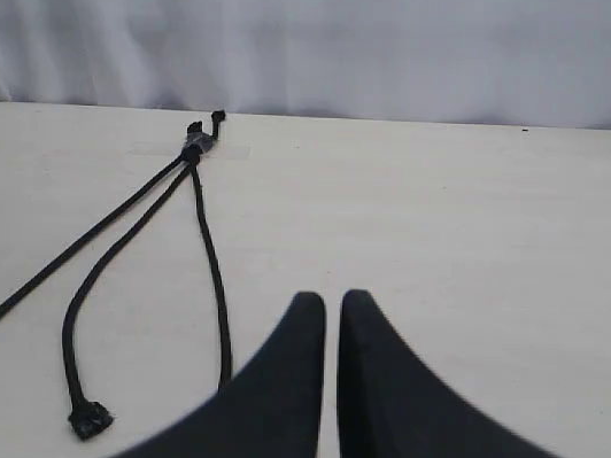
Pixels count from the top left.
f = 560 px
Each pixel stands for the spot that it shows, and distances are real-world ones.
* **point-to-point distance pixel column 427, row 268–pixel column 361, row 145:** 240 mm.
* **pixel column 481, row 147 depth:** 656 mm.
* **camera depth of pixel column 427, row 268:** 471 mm.
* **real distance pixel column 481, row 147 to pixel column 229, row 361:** 413 mm.
